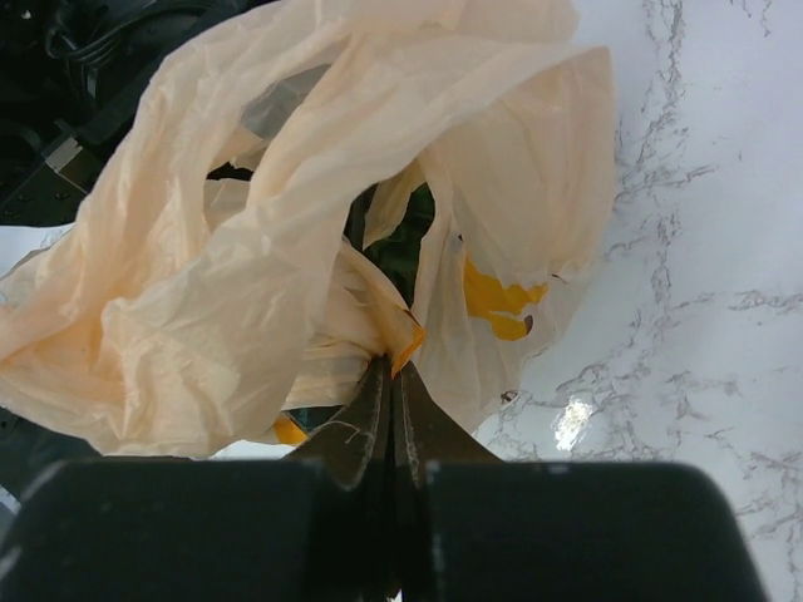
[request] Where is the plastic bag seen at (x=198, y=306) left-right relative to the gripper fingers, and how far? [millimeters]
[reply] 39 mm left
